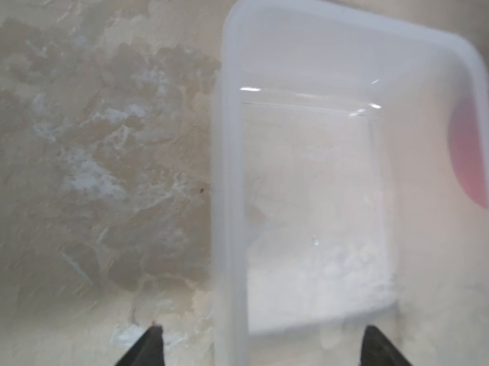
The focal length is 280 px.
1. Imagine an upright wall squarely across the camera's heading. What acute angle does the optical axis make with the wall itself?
Roughly 17°.
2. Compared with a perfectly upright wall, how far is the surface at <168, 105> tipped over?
Roughly 90°.
